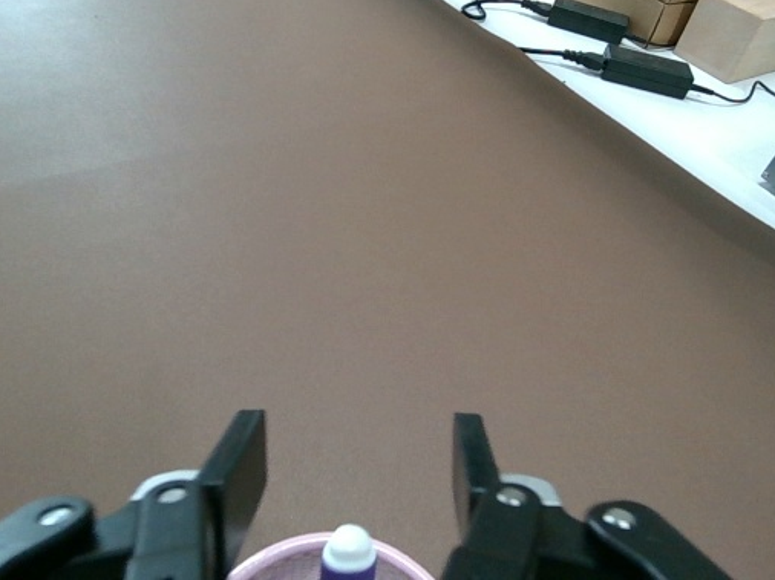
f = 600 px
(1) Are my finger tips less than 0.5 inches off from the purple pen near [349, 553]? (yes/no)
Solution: No
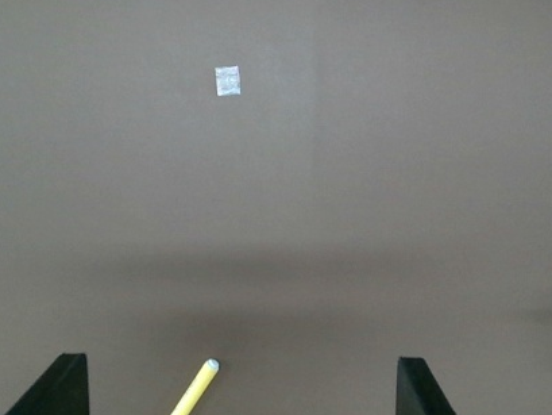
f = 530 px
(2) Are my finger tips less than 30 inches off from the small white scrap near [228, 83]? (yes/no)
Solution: Yes
